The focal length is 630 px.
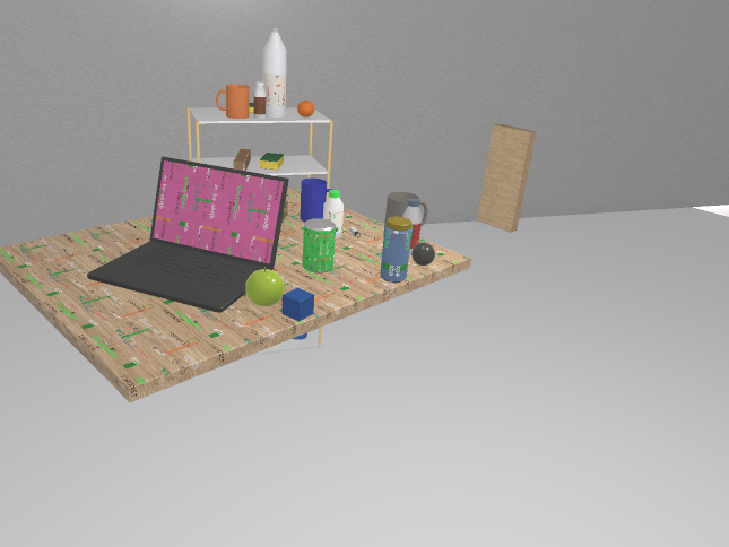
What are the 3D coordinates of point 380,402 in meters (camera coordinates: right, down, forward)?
(0.062, 0.507, 2.464)

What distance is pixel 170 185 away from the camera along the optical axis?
150.1 centimetres

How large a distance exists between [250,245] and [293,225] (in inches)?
11.92

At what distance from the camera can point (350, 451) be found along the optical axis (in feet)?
7.177

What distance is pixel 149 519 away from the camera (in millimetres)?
1829

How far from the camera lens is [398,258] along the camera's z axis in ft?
4.627

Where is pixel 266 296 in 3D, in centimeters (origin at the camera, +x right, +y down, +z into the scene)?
(-19.6, 4.6, 124.8)

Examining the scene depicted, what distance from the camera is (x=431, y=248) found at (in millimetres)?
1519

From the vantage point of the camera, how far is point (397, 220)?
4.601 ft

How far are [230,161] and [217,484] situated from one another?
1.252 meters

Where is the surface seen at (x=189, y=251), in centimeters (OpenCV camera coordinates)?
(-41.7, -5.3, 148.4)

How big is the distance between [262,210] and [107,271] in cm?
36.5

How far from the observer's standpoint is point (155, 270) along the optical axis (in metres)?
1.373

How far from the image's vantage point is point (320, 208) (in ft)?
5.744

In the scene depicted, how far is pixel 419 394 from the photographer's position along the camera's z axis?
8.321 feet

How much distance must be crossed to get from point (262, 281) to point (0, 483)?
4.303 feet
